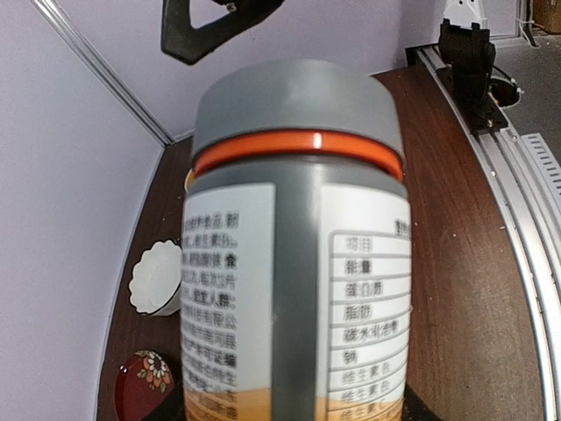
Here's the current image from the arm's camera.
Let me know the depth of the spot at pixel column 79, row 58. Give it in mm. Reply in plain English.
The depth is 547 mm.

What's the distance between the spot at pixel column 421, row 83 and the spot at pixel column 49, row 161? Give it in mm. Reply in plain English.
approx 780 mm

Need the closer of the spot at pixel column 49, row 161 and the spot at pixel column 430, row 281 to the camera. Reply in plain English.
I'd say the spot at pixel column 430, row 281.

Is the spot at pixel column 230, row 401 nearer than 24 mm to the camera or not? Write 1 for yes and 0 for no.
0

Taking depth into account, what's the distance between the spot at pixel column 446, row 209 and the spot at pixel column 79, row 58? Give it in mm. Reply in plain English.
I get 867 mm.

Can you tell me whether the spot at pixel column 421, row 83 or the spot at pixel column 446, row 209 is closer to the camera? Reply in plain English.
That would be the spot at pixel column 446, row 209.

Looking at this photo, what's the depth of the spot at pixel column 129, row 324? Give it in mm. Reply in plain English.
486 mm, roughly.

Roughly how far is the spot at pixel column 430, row 281 from the spot at pixel column 129, row 324 in the actual scene? Give it in mm. Reply in plain English.
Around 519 mm.

